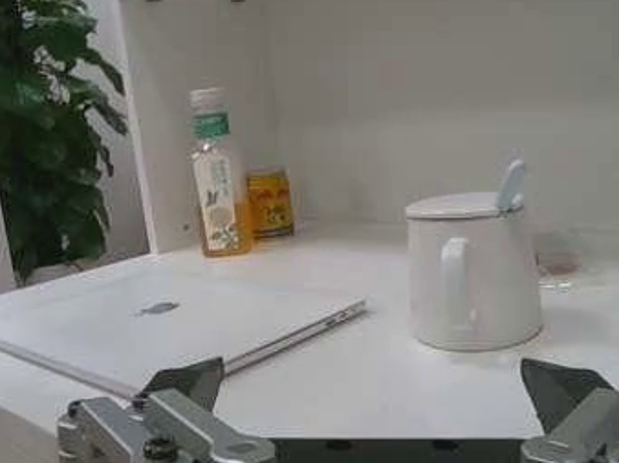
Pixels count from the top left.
Operator: For a two-finger grasp, how wide is the white mug (cm)?
Robot: 8.3
Operator: Tell me how far into the scene the white mug sits, measured from the camera. Measure in cm.
Robot: 45.5
